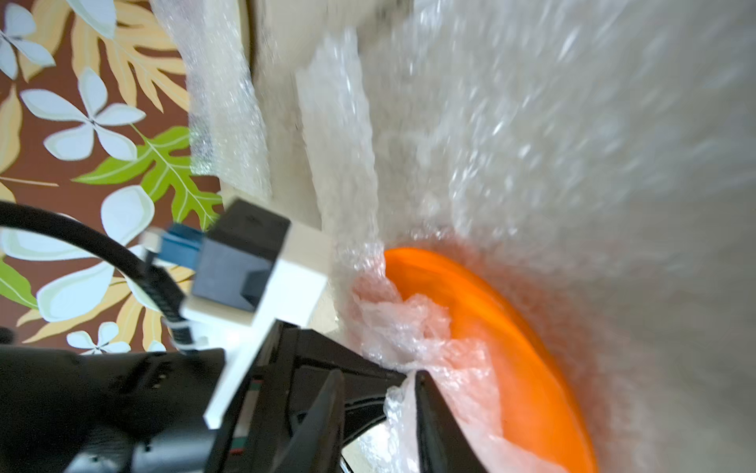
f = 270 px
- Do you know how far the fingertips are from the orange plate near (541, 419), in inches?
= 2.8
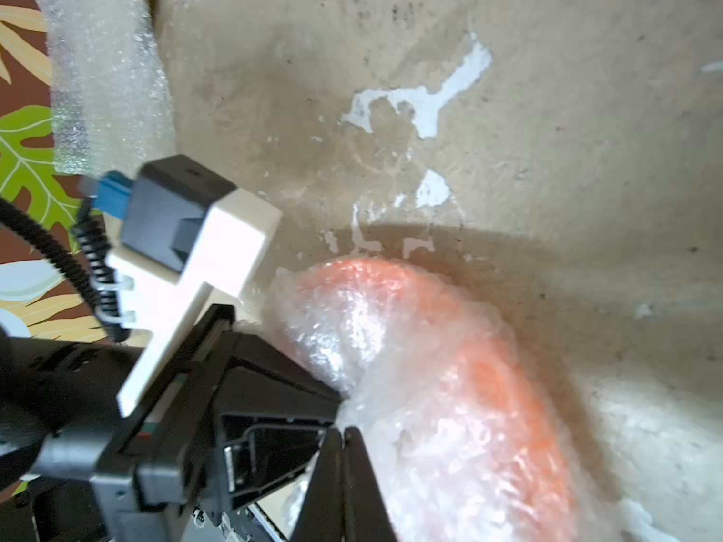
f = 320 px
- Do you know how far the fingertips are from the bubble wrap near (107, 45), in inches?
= 15.0
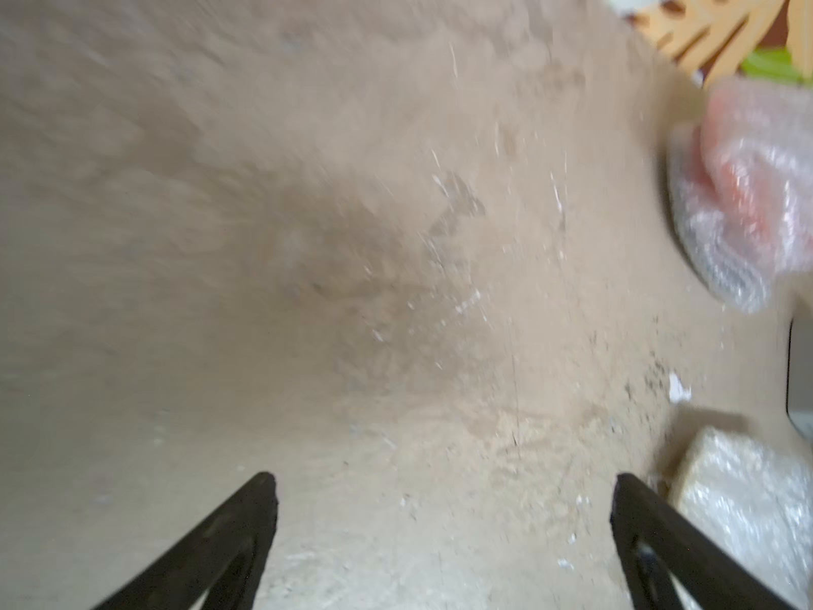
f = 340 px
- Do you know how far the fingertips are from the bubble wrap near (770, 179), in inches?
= 12.0
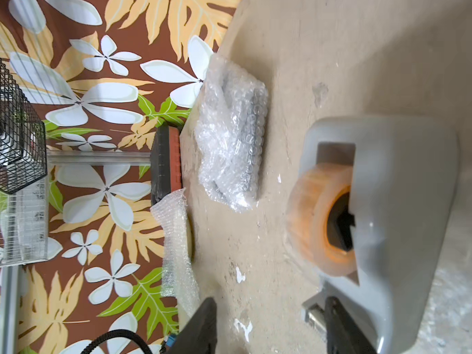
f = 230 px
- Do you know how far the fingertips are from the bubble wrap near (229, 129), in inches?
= 6.9
